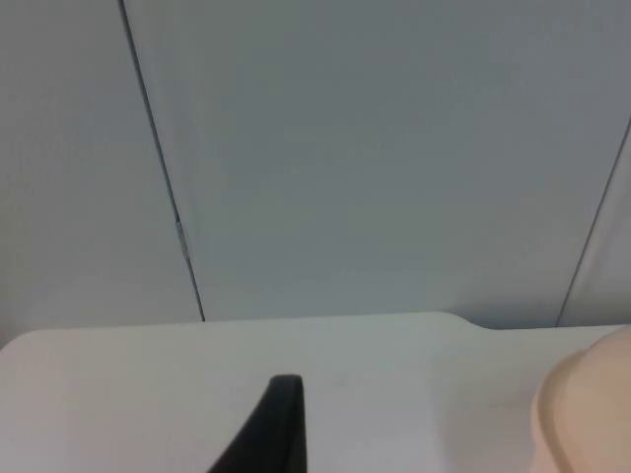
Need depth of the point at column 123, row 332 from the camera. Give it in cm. approx. 65.9 cm
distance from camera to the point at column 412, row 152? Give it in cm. approx. 53.0 cm
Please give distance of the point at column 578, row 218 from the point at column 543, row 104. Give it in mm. approx. 140 mm
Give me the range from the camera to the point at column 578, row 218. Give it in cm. approx. 59.0 cm
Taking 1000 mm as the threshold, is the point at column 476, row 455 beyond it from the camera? no
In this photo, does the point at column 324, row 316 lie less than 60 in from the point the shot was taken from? yes
